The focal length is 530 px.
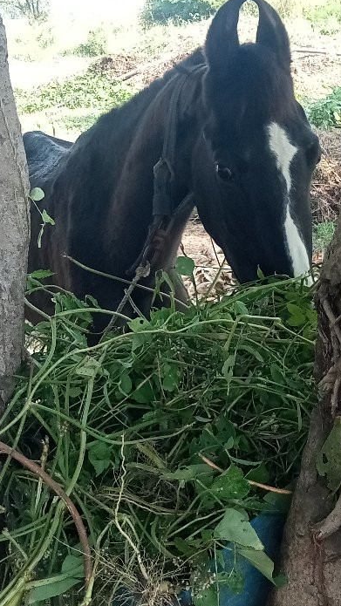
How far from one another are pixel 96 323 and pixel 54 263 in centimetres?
52

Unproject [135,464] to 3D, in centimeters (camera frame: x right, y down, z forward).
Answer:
(-5, 23, 76)

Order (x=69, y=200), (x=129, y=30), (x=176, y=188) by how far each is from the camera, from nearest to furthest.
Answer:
(x=176, y=188), (x=69, y=200), (x=129, y=30)

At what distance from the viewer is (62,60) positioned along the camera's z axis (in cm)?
1564

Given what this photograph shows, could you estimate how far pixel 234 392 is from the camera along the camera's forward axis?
2.85ft

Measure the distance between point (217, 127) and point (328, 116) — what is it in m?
6.01

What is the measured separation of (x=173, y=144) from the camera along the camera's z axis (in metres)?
2.13

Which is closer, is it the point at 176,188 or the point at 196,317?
the point at 196,317

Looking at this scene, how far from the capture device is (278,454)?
853 mm

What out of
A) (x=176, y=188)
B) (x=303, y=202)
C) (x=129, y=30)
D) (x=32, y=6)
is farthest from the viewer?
(x=32, y=6)

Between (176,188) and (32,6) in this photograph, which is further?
(32,6)

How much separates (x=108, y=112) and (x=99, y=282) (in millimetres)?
880

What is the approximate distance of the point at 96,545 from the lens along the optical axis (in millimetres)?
716

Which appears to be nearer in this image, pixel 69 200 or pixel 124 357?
pixel 124 357

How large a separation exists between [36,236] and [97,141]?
0.70 metres

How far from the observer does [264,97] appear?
72.9 inches

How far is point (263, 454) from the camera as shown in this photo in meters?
0.84

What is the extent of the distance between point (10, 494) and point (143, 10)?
2236 centimetres

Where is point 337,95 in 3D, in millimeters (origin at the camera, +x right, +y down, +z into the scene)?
(2452, -3039, 7681)

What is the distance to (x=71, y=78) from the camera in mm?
13014

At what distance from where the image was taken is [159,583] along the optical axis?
69 cm

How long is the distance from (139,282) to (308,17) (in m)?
13.1

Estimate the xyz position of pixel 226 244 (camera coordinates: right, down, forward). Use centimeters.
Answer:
(21, -22, 201)
